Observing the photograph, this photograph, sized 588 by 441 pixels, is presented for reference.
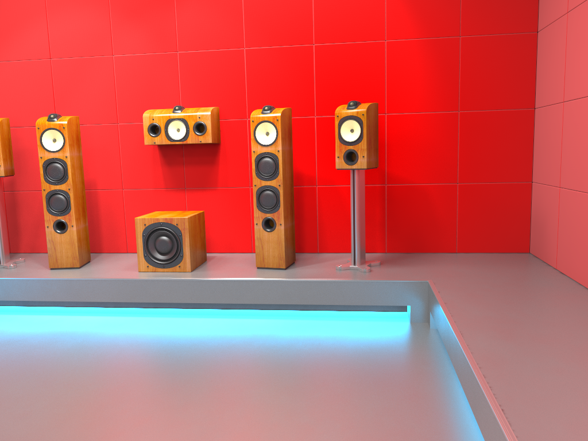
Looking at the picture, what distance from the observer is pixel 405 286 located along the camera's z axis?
2951 mm

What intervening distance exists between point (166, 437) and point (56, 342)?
130 cm

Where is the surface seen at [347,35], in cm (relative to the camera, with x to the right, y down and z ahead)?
(37, -129, 355)

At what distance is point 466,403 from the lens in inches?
79.5

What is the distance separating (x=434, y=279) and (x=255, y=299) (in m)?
1.06

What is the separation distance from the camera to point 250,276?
10.3 feet

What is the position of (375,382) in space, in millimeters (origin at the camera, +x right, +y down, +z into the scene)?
(357, 708, 2224)

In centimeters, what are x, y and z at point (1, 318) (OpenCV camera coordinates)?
(-187, 63, 325)

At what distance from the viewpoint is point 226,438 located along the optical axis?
1822mm

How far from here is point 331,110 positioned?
11.9 feet

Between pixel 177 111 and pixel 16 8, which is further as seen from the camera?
pixel 16 8

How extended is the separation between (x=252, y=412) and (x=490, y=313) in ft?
3.81

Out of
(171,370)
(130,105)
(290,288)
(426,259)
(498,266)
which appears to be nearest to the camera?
(171,370)

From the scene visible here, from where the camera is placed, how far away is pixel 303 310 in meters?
3.26

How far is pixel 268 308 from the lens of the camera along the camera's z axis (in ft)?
10.8

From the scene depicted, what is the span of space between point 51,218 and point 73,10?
5.21 ft

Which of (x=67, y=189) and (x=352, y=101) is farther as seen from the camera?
(x=67, y=189)

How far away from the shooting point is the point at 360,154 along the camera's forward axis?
3096 mm

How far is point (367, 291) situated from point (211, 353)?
3.18 ft

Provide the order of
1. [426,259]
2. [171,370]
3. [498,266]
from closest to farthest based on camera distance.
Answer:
[171,370], [498,266], [426,259]

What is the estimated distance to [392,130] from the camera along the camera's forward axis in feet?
11.8

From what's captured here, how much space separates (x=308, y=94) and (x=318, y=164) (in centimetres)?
51

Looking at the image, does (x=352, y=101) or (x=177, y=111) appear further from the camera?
(x=177, y=111)
